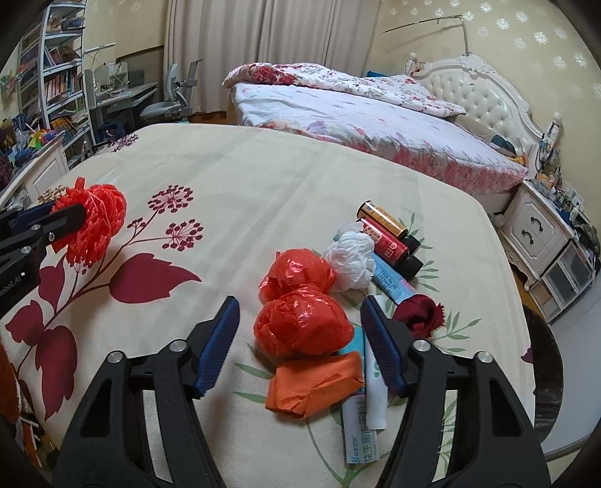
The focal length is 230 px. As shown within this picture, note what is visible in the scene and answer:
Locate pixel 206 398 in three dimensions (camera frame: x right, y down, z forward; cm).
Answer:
(-5.6, 9.2, 10.5)

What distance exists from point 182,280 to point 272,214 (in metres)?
0.109

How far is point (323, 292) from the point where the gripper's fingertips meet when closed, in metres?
0.022

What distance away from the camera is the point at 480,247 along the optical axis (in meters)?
0.236

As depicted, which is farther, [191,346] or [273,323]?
[273,323]

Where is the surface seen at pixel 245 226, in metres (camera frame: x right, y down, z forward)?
(-0.052, -0.015, 0.213)

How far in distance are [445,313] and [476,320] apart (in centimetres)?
4.0

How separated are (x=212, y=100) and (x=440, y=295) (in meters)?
2.876

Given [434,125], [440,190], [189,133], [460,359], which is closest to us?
[460,359]

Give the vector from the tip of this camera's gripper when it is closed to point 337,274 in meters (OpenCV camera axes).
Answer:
(0.024, -0.014, 0.031)

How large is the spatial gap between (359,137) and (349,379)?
549 millimetres

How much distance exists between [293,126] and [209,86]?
244.7cm

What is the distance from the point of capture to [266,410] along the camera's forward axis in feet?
0.352

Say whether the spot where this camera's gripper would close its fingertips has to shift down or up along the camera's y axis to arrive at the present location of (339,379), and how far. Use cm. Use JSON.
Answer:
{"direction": "down", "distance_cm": 3.6}

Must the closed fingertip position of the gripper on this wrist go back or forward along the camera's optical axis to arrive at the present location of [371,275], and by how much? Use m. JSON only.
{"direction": "forward", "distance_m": 0.038}

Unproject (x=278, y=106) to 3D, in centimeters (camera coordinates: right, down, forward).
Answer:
(-7.0, -41.2, 61.5)

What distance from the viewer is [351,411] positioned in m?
0.103

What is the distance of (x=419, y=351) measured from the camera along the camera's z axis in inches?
2.65

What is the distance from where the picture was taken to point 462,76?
1351mm

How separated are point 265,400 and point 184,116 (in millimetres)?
2392

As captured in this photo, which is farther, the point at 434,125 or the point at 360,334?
the point at 434,125

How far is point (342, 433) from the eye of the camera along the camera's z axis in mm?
100

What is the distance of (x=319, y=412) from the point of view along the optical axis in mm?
109

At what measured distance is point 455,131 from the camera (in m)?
1.031

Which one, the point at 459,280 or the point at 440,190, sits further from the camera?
the point at 440,190

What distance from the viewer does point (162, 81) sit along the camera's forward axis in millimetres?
1767

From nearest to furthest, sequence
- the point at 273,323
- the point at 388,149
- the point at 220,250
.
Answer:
the point at 273,323 → the point at 220,250 → the point at 388,149
